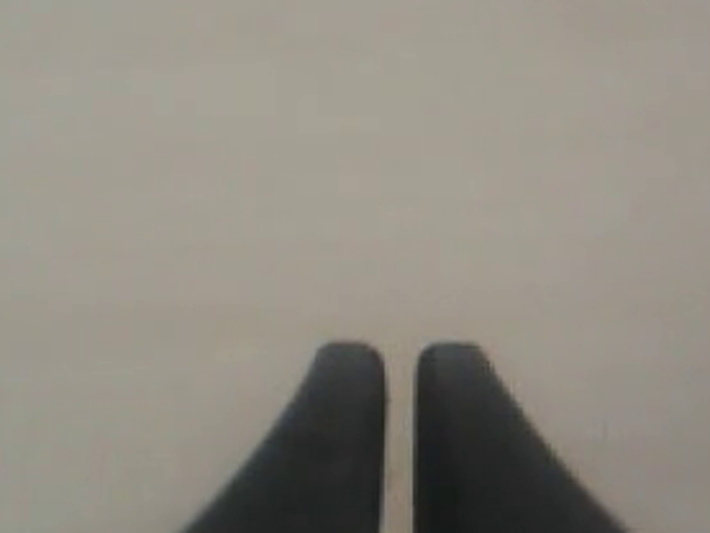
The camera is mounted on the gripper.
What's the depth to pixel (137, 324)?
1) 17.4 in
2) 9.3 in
1
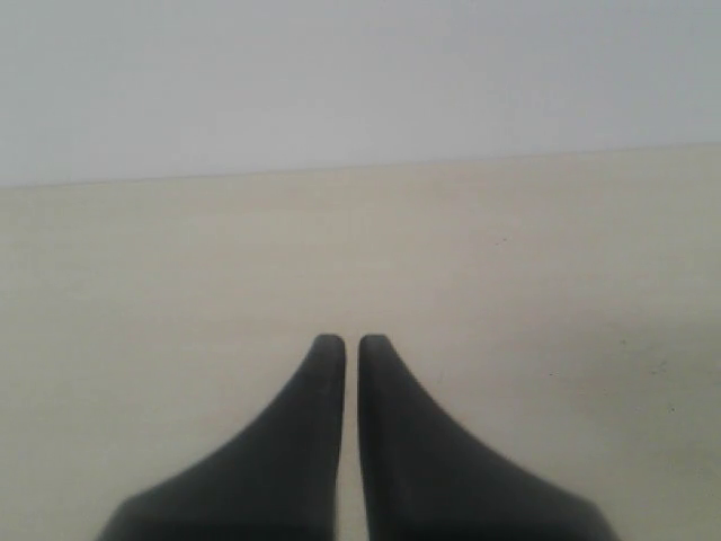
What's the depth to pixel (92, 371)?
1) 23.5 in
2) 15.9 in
2
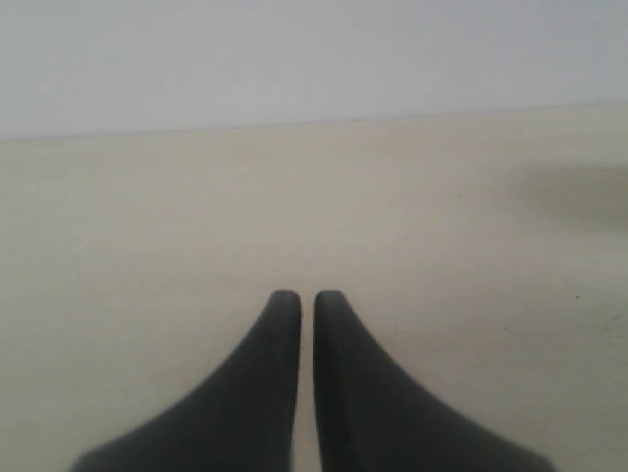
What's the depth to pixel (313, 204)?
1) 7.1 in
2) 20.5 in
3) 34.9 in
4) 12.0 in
2
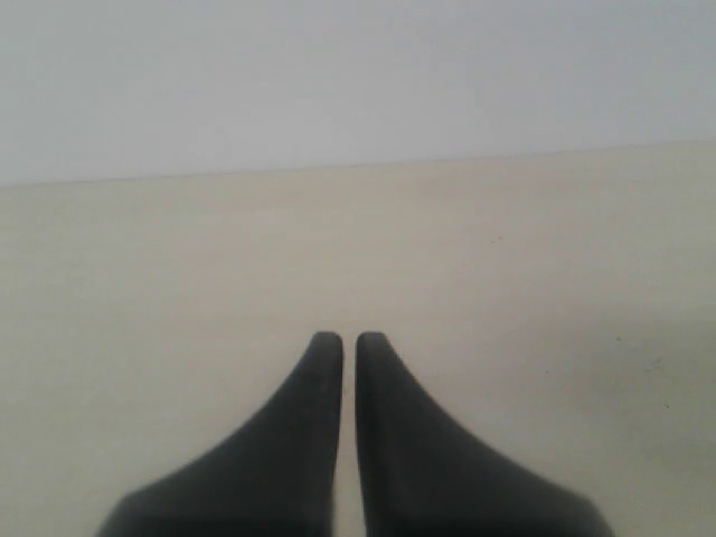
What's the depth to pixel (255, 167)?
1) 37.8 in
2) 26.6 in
2
